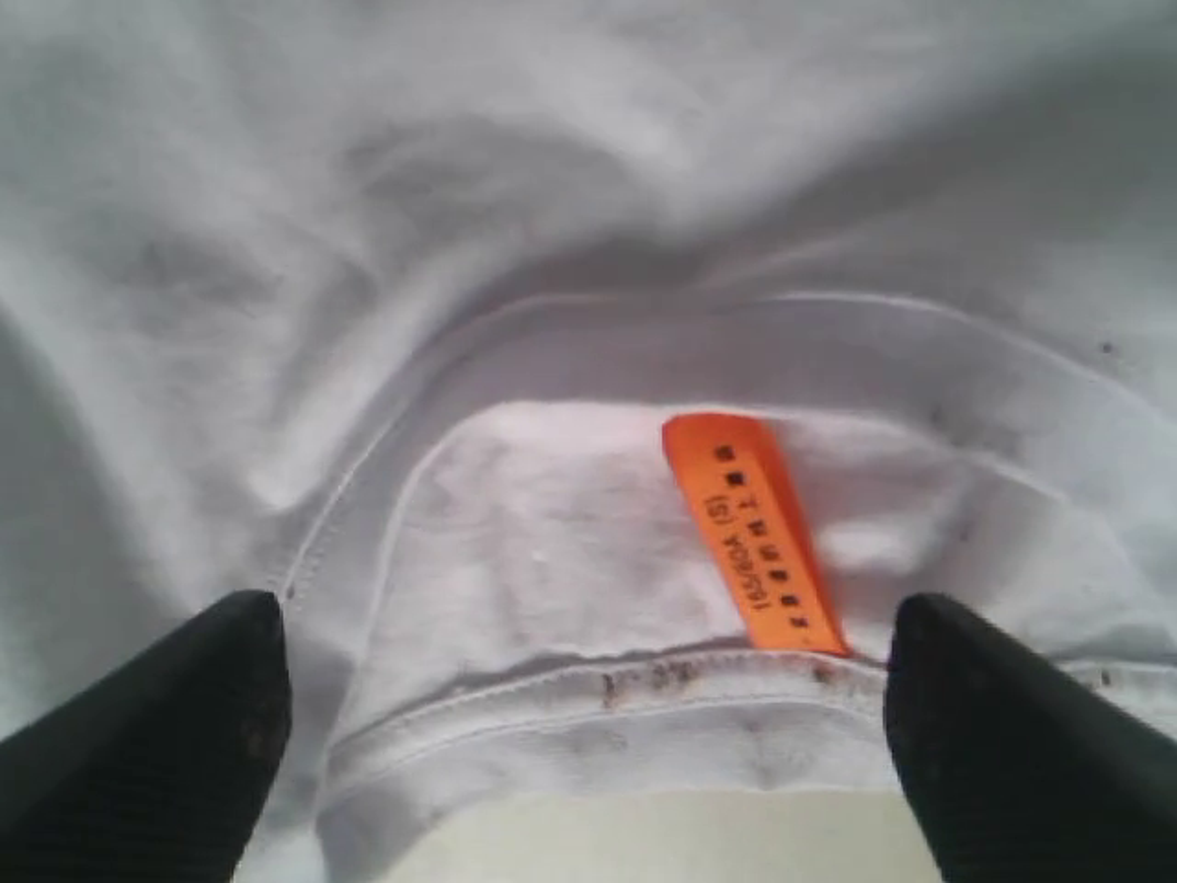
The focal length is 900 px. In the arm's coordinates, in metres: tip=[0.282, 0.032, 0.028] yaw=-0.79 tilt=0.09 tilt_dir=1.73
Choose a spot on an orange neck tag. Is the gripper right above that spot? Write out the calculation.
Orange neck tag: at (751, 528)
Where the gripper would land: (607, 532)
Offset right in the image ≈ 0.023 m
Offset up in the image ≈ 0.006 m
Image right, in the arm's axes = (cos(yaw), sin(yaw)) = (cos(-0.79), sin(-0.79)) = (0.704, -0.710)
Image up, in the arm's axes = (-sin(yaw), cos(yaw)) = (0.710, 0.704)
Move = offset right × image right + offset up × image up = 0.023 × (0.704, -0.710) + 0.006 × (0.710, 0.704) = (0.020, -0.012) m
Goal = tip + move = (0.282, 0.032) + (0.020, -0.012) = (0.302, 0.020) m
Length of the move = √(0.020² + (-0.012)²) = 0.023 m
Lined up (within 0.02 m)? 0.023 ≥ 0.02, so no
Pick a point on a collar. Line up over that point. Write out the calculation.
Collar: at (552, 313)
Where the gripper would land: (607, 532)
Offset right in the image ≈ -0.011 m
Offset up in the image ≈ 0.039 m
Image right, in the arm's axes = (cos(yaw), sin(yaw)) = (cos(-0.79), sin(-0.79)) = (0.704, -0.710)
Image up, in the arm's axes = (-sin(yaw), cos(yaw)) = (0.710, 0.704)
Move = offset right × image right + offset up × image up = -0.011 × (0.704, -0.710) + 0.039 × (0.710, 0.704) = (0.020, 0.035) m
Goal = tip + move = (0.282, 0.032) + (0.020, 0.035) = (0.302, 0.067) m
Length of the move = √(0.020² + 0.035²) = 0.040 m
Lined up before the move (within 0.02 m)? 0.040 ≥ 0.02, so no
